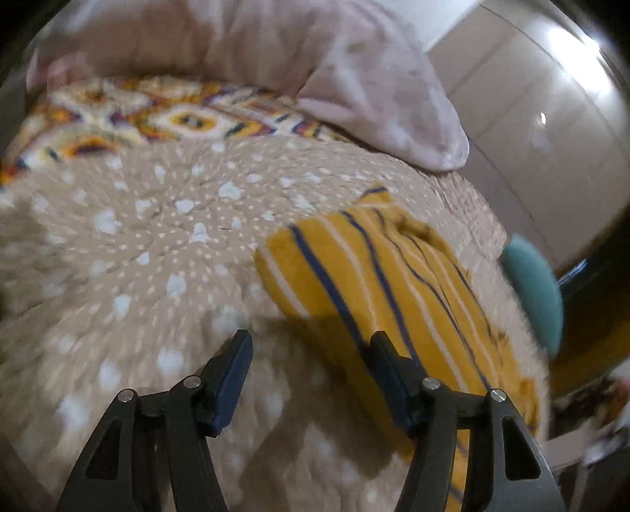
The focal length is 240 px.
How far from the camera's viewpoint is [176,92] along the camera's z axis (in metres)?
0.222

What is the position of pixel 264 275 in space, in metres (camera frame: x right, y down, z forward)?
(-0.027, 0.003, 0.139)

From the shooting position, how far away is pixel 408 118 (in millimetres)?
407

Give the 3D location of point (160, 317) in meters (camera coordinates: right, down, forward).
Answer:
(-0.073, 0.023, 0.099)

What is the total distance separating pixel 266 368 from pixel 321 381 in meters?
0.034

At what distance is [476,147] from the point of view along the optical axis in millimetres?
1459

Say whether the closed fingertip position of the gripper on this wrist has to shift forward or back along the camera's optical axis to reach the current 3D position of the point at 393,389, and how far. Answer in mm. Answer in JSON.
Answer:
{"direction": "back", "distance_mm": 53}

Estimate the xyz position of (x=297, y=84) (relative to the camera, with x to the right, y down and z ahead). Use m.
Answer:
(-0.025, -0.341, 0.347)

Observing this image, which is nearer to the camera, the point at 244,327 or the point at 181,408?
the point at 181,408

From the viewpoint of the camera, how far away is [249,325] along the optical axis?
0.126m

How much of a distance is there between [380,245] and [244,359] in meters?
0.110

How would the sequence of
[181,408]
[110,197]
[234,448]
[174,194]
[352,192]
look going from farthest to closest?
[352,192]
[174,194]
[110,197]
[234,448]
[181,408]

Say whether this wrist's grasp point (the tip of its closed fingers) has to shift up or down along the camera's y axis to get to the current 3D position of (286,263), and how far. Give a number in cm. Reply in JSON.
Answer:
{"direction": "up", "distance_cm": 4.1}

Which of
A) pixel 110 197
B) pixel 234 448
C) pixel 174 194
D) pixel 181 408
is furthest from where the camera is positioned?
pixel 174 194

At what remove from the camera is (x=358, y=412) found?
0.131m

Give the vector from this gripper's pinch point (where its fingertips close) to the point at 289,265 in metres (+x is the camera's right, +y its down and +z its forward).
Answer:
(-0.013, -0.039, 0.004)

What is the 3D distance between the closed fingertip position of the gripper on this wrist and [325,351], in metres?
0.012

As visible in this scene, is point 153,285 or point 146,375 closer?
point 146,375

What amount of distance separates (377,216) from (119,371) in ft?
0.641

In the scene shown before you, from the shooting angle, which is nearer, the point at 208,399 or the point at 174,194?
the point at 208,399

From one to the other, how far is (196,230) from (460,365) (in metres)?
0.196

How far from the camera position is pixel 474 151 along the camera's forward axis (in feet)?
4.868

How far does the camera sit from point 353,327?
0.398 feet

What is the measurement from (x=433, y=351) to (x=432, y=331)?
0.014 m

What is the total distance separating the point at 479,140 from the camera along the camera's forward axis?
55.65 inches

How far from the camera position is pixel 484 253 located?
517mm

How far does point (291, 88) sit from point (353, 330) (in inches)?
17.37
